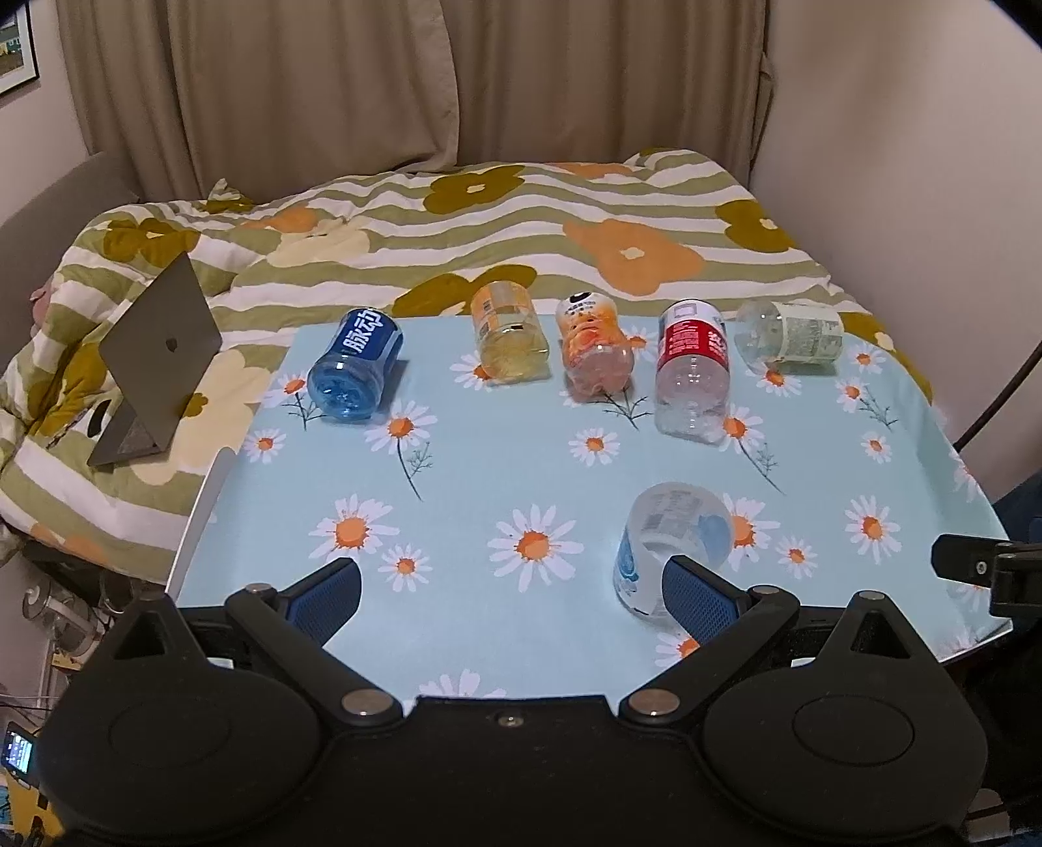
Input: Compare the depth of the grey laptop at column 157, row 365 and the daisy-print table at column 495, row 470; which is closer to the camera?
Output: the daisy-print table
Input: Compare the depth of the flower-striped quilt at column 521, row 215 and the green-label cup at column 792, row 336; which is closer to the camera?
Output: the green-label cup
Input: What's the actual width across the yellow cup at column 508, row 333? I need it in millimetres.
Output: 57 millimetres
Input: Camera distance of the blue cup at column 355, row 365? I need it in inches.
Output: 14.7 inches
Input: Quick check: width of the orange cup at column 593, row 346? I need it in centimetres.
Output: 5.6 centimetres
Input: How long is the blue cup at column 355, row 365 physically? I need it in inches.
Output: 4.1 inches
